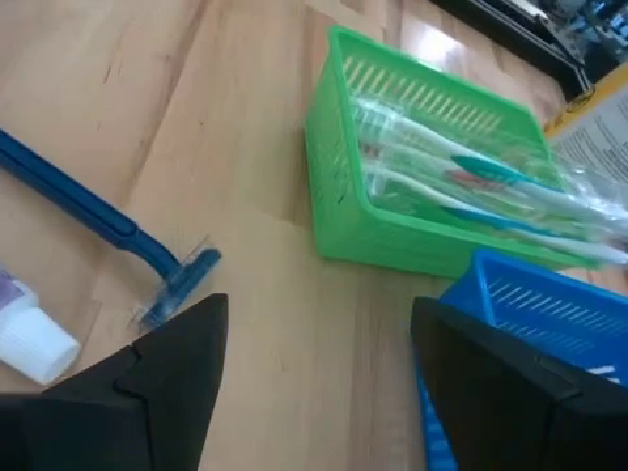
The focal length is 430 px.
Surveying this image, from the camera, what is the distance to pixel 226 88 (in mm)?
235

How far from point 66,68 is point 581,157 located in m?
0.333

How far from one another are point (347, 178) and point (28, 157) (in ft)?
0.395

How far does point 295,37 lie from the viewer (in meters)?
0.291

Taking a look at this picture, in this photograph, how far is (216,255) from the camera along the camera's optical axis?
0.166 meters

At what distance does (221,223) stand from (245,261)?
21 millimetres

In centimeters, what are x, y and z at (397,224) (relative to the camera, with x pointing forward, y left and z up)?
(16.6, -3.2, 0.4)

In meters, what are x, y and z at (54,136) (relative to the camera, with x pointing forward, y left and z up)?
(0.170, 0.109, 0.041)

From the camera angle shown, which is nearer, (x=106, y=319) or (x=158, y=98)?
(x=106, y=319)

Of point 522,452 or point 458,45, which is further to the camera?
point 458,45

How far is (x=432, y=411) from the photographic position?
0.620ft

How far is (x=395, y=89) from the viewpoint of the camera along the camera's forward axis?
9.63 inches

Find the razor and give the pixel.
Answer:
(84,211)

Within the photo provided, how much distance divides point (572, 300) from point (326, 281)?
117 mm

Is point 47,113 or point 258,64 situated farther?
point 258,64

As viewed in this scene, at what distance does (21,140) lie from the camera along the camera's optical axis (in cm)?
16.2

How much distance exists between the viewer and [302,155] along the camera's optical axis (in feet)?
0.781

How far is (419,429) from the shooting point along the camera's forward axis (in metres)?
0.191
